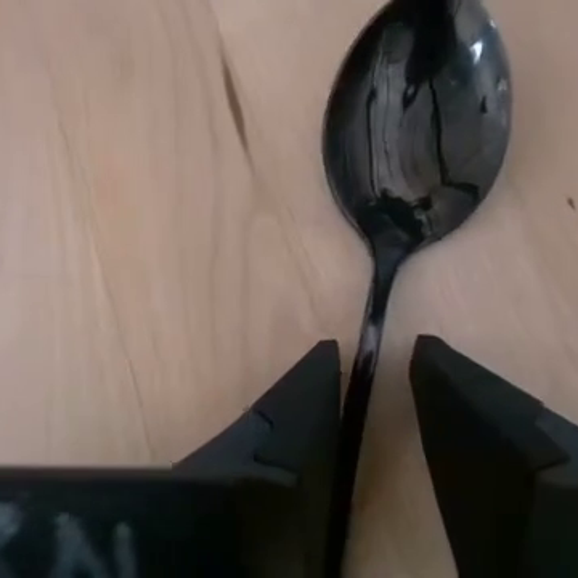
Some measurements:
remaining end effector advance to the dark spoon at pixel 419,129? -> 0.6 cm.
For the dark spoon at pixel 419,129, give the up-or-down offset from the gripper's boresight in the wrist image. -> 5.0 cm up.
